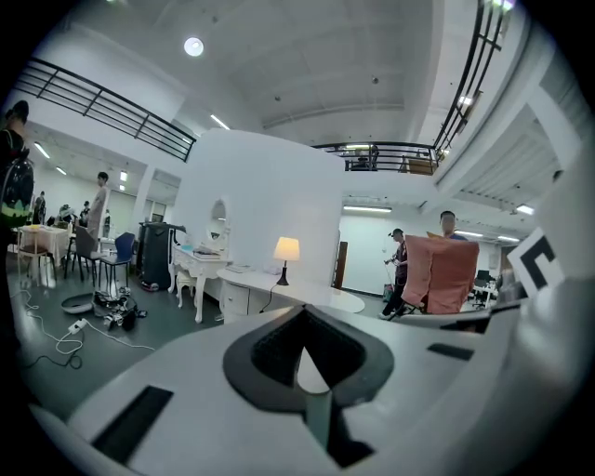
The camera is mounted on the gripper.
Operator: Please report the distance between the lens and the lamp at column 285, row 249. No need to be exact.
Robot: Around 102 cm.
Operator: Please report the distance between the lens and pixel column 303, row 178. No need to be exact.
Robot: Around 149 cm.
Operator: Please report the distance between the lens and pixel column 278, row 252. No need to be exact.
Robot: Around 102 cm.
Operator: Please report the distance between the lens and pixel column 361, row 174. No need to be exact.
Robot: Around 273 cm.
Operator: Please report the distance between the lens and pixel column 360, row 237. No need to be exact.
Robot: Around 386 cm.
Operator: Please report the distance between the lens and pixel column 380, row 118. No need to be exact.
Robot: Around 378 cm.
